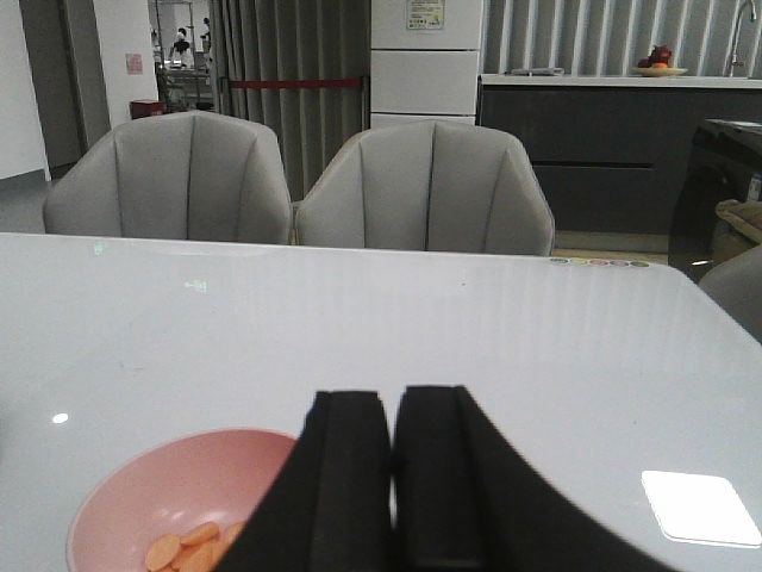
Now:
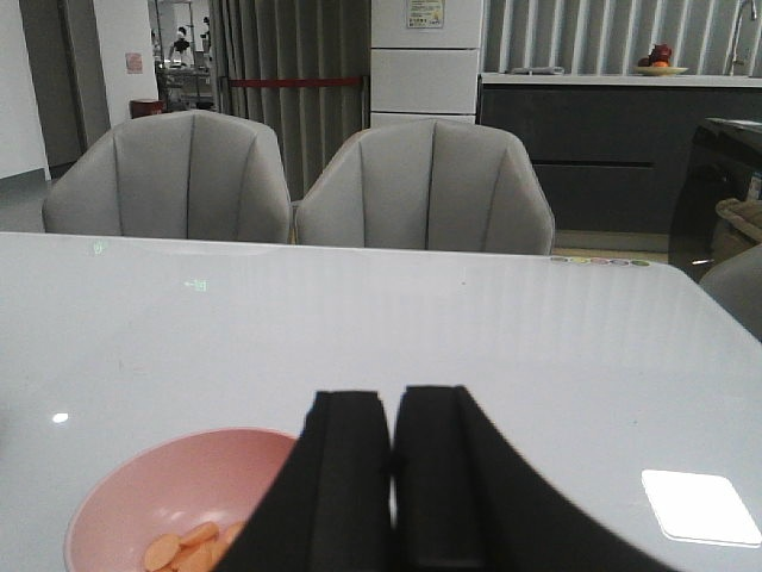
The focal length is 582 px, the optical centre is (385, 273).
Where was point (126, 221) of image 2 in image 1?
[127, 221]
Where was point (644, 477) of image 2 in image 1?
[645, 478]
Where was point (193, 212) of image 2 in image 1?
[193, 213]
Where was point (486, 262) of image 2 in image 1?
[486, 263]
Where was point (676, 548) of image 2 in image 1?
[677, 549]
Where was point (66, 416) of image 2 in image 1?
[66, 416]
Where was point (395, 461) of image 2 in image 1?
on the gripper
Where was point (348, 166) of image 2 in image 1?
[348, 167]
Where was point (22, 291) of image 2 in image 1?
[22, 291]
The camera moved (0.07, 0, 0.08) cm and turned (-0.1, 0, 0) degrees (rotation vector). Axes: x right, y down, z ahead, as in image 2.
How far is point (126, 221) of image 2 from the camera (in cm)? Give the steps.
Match in image 1: (127, 221)
Lens distortion: small
With the camera's turn undone = (127, 221) rotated by (0.1, 0, 0) degrees = (127, 220)
Parallax in x = 127 - 126 = 1 px, too small to triangulate
Depth by eye ≈ 118.6 cm
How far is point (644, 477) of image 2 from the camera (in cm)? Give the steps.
Match in image 1: (645, 478)
Lens distortion: small
With the camera's turn undone = (645, 478) rotated by (0.1, 0, 0) degrees = (645, 477)
Parallax in x = 645 - 644 = 1 px, too small to triangulate
Depth by eye ≈ 41.1 cm
